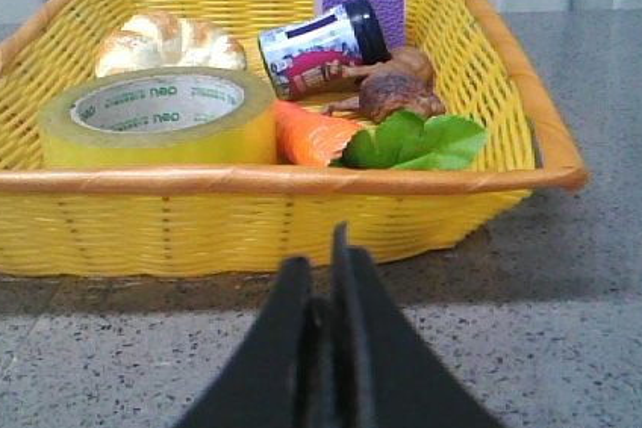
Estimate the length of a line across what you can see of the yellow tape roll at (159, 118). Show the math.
Real span ≈ 10.5 cm
Edge pixels: (39, 119), (272, 113)
Span in pixels = √((272 − 39)² + (119 − 113)²) = 233 px
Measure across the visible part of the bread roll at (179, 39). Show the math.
Real span ≈ 8.8 cm
Edge pixels: (102, 44), (235, 37)
Span in pixels = √((235 − 102)² + (44 − 37)²) = 133 px
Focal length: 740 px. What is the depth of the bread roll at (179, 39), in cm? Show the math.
Distance from the camera = focal length × real span / span in pixels = 740 × 8.8 / 133 = 49.0 cm
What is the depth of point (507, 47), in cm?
38.2
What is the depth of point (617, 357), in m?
0.260
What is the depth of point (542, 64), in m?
0.583
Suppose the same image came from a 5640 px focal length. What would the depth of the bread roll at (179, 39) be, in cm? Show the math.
Distance from the camera = focal length × real span / span in pixels = 5640 × 8.8 / 133 = 373.2 cm
